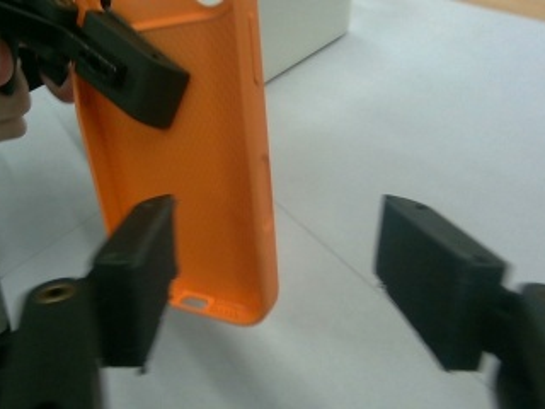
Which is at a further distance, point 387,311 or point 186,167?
point 387,311

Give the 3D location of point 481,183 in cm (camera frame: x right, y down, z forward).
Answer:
(13.9, -1.4, 25.9)

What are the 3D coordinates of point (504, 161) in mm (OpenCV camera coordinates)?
(159, -30, 267)

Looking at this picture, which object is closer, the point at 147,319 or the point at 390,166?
the point at 147,319

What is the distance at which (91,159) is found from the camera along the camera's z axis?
5.64 inches

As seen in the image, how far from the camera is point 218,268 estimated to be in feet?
0.49

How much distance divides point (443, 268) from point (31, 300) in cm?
8.0

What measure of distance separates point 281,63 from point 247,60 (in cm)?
26.6

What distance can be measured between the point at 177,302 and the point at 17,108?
0.404ft

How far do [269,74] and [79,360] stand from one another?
1.100 feet

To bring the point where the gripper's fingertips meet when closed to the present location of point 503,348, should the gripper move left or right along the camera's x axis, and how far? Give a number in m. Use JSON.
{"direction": "right", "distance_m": 0.043}

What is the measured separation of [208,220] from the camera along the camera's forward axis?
143mm

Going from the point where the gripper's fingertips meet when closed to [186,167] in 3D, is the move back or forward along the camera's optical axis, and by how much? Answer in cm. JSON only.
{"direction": "forward", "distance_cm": 2.4}

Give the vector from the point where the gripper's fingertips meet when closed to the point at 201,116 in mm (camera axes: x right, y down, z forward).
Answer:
(-24, -37, 13)

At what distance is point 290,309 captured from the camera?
22.5 centimetres

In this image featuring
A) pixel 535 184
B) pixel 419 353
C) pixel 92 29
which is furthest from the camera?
pixel 535 184

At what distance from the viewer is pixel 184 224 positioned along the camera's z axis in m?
0.15

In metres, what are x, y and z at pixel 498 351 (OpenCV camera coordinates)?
(0.042, 0.028, 0.073)

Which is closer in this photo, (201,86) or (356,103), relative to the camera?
(201,86)

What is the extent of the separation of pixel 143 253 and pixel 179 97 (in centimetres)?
7.0

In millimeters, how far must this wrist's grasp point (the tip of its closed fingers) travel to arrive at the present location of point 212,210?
36

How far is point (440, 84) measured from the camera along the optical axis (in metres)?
0.32

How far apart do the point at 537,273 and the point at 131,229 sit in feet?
0.75

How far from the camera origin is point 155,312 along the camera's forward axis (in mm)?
81

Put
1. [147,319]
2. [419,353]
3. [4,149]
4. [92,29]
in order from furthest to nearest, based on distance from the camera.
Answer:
[4,149], [419,353], [92,29], [147,319]

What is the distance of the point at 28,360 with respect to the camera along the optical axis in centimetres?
5.0

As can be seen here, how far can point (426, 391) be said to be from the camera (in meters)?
0.19
